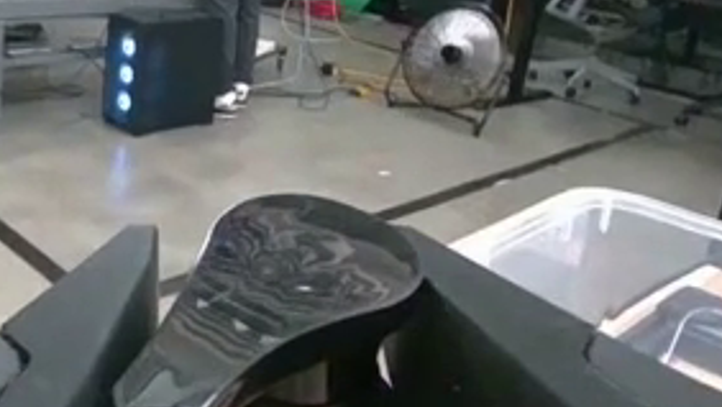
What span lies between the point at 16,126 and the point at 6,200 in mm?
722

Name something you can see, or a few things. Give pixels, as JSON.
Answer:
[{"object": "clear pump bottle", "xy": [267, 400]}]

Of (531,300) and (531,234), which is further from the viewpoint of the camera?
(531,234)

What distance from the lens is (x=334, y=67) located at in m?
4.514

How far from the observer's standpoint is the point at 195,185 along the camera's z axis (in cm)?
294.5

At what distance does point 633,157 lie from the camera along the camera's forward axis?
3.911m

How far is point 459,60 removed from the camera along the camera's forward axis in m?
3.924

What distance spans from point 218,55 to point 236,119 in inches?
14.08

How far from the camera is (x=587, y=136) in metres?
4.206

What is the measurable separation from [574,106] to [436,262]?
187.72 inches

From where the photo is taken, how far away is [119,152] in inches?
123.33

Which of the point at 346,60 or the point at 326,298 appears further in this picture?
the point at 346,60

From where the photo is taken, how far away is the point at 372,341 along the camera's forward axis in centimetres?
8.6

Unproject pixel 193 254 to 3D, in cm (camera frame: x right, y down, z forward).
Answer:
(-50.6, 15.5, 247.9)

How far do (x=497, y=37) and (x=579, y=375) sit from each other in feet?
13.026

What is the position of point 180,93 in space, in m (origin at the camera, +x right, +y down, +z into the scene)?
(-0.753, -0.458, 3.390)

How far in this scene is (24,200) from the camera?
8.520ft

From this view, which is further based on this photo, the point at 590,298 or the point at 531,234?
the point at 590,298
